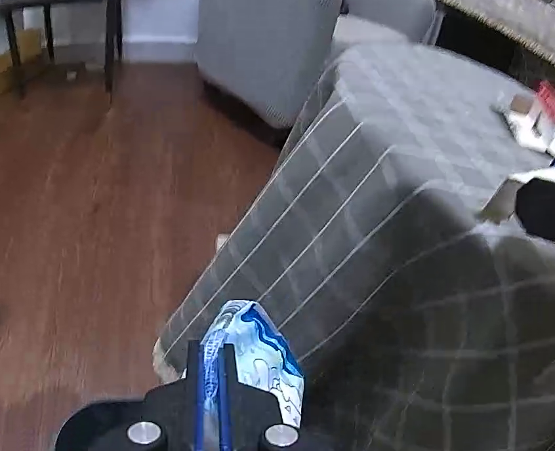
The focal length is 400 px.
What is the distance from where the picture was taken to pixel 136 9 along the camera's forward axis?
4.726 feet

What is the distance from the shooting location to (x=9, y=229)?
0.773 meters

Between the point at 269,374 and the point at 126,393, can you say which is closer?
the point at 269,374

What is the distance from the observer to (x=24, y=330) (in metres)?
0.609

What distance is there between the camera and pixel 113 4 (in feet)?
3.408

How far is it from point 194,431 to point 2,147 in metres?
1.252

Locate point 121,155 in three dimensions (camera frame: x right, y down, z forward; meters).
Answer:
(-0.426, -0.199, 1.048)

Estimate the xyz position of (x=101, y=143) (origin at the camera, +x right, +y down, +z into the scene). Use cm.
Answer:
(-50.3, -24.7, 107.5)

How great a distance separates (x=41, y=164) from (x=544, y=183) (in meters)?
1.132

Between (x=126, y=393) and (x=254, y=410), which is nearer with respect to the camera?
(x=254, y=410)

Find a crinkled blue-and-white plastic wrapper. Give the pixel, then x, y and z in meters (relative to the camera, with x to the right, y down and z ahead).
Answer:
(267, 362), at (-0.003, 0.054, 0.152)

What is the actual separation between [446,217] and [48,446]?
0.619 metres

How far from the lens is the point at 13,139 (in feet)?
3.367

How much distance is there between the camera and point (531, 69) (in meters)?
1.489

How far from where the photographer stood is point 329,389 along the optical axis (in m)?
0.389

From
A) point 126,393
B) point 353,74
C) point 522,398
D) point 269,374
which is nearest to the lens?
point 269,374

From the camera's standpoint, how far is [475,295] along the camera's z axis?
194 millimetres

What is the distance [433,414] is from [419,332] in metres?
0.065
